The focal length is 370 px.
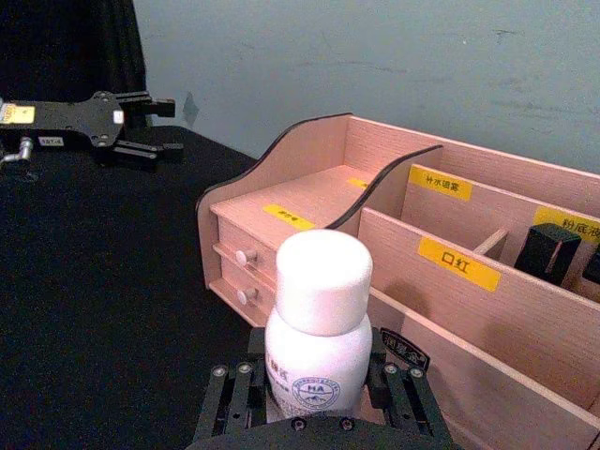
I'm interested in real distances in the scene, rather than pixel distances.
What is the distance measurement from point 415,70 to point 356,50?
8.8 centimetres

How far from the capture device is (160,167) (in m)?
0.617

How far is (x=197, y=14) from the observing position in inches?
26.86

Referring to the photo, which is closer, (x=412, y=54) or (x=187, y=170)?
(x=412, y=54)

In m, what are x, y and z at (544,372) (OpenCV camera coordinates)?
(0.137, 0.082, 0.204)

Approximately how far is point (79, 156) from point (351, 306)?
68.9cm

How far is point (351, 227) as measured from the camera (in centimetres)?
26.3

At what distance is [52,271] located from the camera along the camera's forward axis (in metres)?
0.354

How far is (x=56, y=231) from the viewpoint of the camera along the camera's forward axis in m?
0.421

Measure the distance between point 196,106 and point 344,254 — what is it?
2.467 ft

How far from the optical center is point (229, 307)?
1.060 ft

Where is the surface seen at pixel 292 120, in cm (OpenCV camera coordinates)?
(-0.8, -16.4, 57.9)

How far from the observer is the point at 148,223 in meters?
0.446

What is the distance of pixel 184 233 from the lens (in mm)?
428

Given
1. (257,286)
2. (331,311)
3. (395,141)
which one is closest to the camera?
(331,311)

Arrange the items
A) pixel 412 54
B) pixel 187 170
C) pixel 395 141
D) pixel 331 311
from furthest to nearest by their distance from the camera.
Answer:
pixel 187 170 > pixel 412 54 > pixel 395 141 > pixel 331 311

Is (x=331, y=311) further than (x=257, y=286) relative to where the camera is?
No

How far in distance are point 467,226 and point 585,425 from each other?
15.4 cm

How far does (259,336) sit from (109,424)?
14.8 cm

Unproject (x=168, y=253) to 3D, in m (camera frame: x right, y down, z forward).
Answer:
(-0.137, 0.030, 0.391)

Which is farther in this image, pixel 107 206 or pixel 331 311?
pixel 107 206

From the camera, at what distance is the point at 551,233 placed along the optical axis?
0.203 metres

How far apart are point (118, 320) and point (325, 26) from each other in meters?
0.424
